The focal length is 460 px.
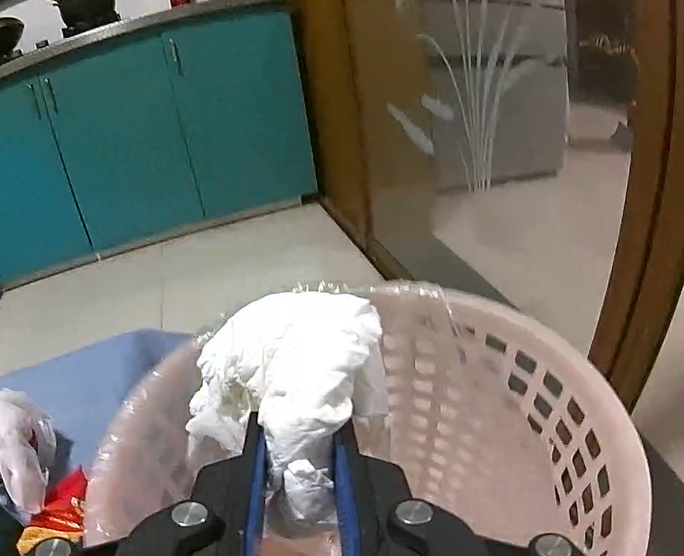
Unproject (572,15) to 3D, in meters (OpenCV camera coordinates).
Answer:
(0.260, -0.294, 0.401)

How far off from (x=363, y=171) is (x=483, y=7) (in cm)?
70.2

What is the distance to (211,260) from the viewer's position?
1.415 metres

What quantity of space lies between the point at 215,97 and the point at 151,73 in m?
0.229

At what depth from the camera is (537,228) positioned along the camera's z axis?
59.4 centimetres

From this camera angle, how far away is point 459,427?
0.320m

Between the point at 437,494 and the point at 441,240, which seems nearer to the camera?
the point at 437,494

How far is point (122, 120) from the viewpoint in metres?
1.302

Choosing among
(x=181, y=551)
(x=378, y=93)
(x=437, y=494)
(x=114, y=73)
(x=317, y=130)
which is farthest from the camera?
(x=317, y=130)

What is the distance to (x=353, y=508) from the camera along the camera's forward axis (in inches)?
3.06

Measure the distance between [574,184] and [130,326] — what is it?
43.91 inches

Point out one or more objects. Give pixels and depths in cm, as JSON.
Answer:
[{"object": "white basket", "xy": [593, 424], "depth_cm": 21.5}, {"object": "crumpled white tissue wad", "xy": [304, 364], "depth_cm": 11.7}]

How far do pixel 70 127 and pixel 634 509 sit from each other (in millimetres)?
1596

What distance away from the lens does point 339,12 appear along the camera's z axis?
1.031m

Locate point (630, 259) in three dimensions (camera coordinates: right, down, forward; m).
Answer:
(0.312, -0.025, 0.422)

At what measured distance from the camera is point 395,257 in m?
1.172

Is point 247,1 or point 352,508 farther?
point 247,1

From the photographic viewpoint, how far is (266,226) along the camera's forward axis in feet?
5.152
